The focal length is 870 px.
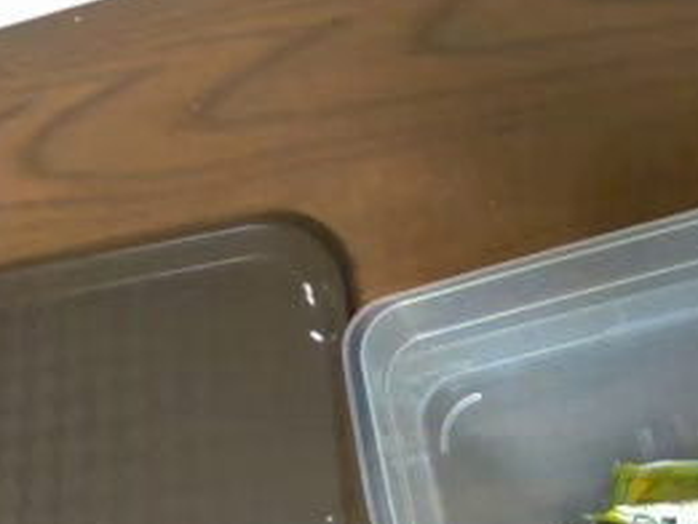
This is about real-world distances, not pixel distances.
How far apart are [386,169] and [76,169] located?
0.18 m

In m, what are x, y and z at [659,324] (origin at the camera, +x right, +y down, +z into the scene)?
(0.135, 0.027, 0.381)

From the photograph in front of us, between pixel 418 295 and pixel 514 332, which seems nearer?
pixel 418 295

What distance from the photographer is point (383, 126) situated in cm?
46.2

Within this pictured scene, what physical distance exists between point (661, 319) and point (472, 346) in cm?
8.4

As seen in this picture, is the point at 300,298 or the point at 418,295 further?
the point at 300,298

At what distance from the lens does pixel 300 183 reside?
18.15 inches

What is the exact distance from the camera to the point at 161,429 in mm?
426

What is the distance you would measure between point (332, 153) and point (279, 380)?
4.95 inches

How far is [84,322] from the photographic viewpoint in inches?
18.06

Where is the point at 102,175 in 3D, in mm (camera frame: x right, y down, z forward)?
(-141, -50, 494)

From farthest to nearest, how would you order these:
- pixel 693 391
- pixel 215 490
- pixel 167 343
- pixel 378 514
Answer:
pixel 167 343, pixel 215 490, pixel 693 391, pixel 378 514

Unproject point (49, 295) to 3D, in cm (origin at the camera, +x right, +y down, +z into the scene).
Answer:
(-16.4, 1.8, 46.9)

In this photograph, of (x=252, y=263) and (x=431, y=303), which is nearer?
(x=431, y=303)

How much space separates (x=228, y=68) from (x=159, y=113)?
0.158 feet

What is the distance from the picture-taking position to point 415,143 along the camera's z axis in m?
0.45

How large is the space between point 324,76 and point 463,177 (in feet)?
0.34

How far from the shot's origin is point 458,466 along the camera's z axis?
384 mm

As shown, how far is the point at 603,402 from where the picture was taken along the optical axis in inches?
14.89

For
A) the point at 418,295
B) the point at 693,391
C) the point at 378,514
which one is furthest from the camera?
the point at 693,391

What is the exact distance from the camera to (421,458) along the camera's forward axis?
0.39 metres

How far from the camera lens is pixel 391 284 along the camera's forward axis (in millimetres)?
427

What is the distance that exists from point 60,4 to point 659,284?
1.314 ft
